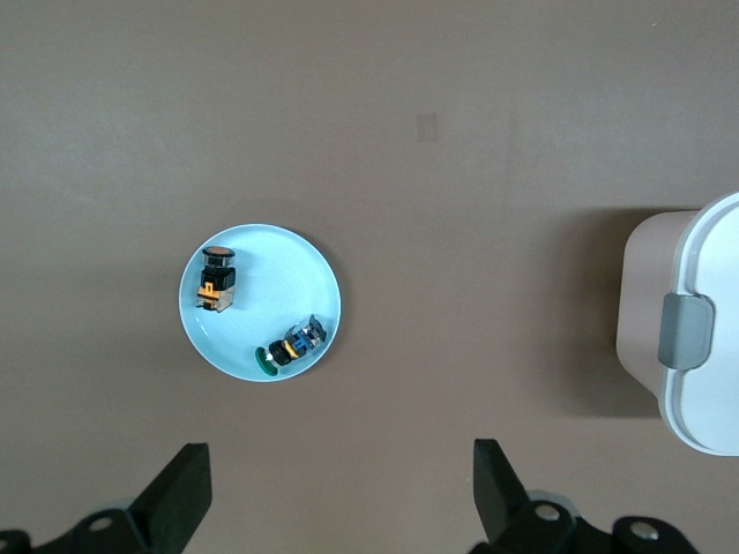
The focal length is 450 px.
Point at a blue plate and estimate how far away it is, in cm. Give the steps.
Pixel: (312, 260)
Endpoints: (179, 302), (340, 302)
Size in the image = 340 − 179 = 161 px
Real size ≈ 18.3 cm
Depth = focal length × real size / size in the image = 450 × 18.3 / 161 = 51.1 cm
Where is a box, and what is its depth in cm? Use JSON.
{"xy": [704, 346], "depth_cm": 37.0}
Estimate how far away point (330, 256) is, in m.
0.52
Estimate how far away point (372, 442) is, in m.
0.55
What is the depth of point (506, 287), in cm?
52.0
